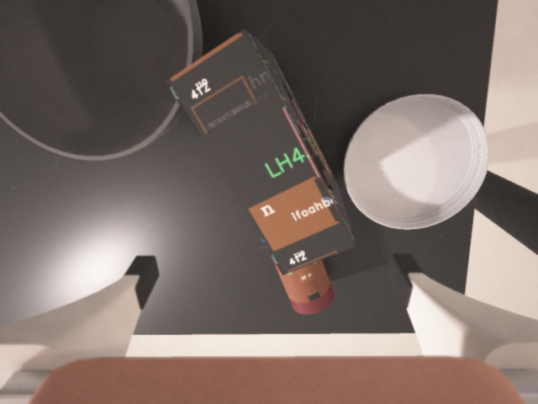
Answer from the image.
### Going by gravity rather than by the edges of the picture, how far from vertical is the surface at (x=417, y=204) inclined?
~90°.

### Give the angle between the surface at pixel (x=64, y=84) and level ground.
~58°.

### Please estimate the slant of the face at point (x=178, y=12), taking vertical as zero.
~40°.

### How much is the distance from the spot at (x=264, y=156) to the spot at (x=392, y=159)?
~7 inches.

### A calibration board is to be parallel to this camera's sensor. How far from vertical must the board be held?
~69°.

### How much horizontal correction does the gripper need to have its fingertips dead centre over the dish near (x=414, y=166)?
~4 inches.

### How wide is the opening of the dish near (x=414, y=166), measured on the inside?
~5 inches.

